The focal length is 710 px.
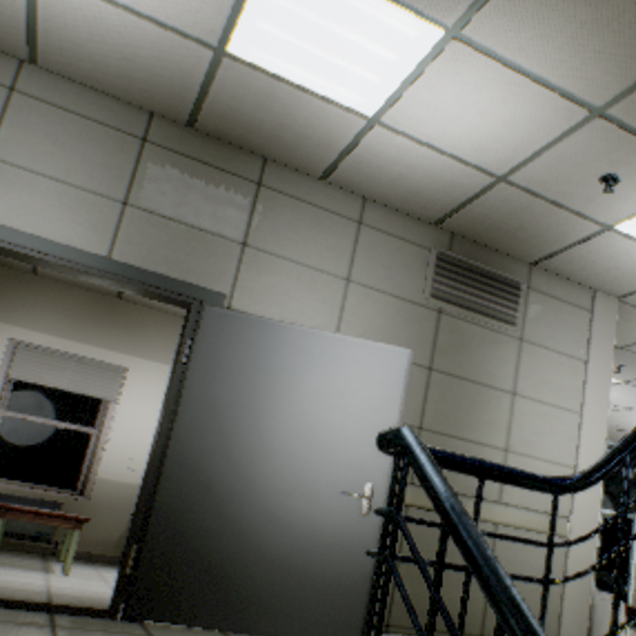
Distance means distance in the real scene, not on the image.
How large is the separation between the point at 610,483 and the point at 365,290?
878 cm

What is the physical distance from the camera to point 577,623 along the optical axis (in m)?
5.47

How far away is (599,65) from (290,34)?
5.56ft

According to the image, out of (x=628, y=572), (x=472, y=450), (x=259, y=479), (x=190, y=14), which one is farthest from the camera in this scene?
(x=628, y=572)

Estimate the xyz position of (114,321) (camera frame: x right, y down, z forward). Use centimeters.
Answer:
(-256, 9, 984)

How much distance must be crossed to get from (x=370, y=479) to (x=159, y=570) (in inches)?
55.8

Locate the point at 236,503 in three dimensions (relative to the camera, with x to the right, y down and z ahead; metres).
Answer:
(-0.49, 1.20, 4.61)

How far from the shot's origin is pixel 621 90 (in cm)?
382

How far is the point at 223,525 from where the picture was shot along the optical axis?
4.56 meters

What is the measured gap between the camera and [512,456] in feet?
18.5

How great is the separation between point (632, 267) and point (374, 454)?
2827 millimetres

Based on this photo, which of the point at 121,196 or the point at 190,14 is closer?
the point at 190,14

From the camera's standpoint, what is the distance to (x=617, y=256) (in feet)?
18.4

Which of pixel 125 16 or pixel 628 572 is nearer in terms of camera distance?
pixel 125 16

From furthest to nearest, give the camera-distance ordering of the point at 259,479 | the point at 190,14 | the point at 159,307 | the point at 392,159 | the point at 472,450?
the point at 159,307
the point at 472,450
the point at 392,159
the point at 259,479
the point at 190,14

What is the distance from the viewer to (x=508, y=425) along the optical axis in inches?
224

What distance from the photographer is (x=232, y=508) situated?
4.60m

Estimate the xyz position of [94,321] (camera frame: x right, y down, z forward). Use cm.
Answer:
(-278, 9, 976)

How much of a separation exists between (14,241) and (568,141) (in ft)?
11.4

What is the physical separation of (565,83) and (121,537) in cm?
773

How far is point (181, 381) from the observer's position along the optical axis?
491cm

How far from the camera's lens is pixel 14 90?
501 cm
